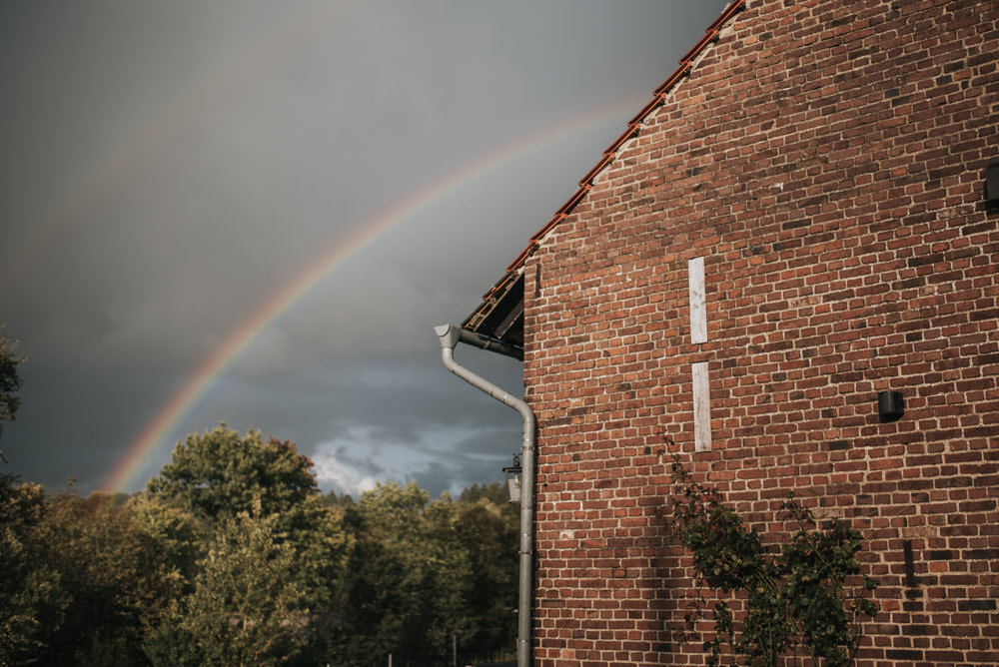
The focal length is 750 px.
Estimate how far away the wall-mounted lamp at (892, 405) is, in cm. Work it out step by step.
Edge pixels: (891, 391), (891, 422)
Actual size ≈ 27.4 cm
Apparent size = 422 − 391 = 31 px
Depth = focal length × actual size / apparent size = 750 × 27.4 / 31 = 662.9 cm
